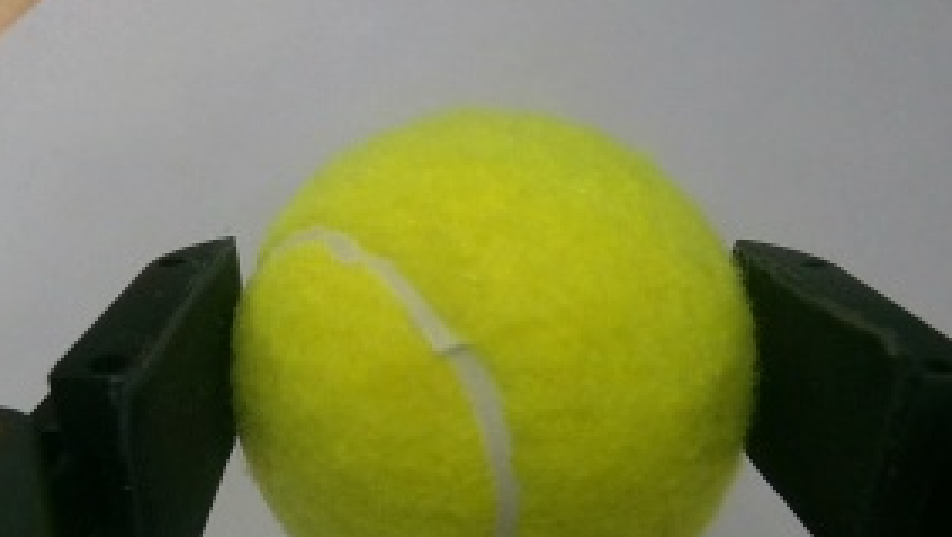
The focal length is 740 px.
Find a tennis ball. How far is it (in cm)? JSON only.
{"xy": [491, 346], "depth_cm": 8.0}
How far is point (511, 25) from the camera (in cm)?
23.7
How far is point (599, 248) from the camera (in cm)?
8.4
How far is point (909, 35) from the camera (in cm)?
23.7
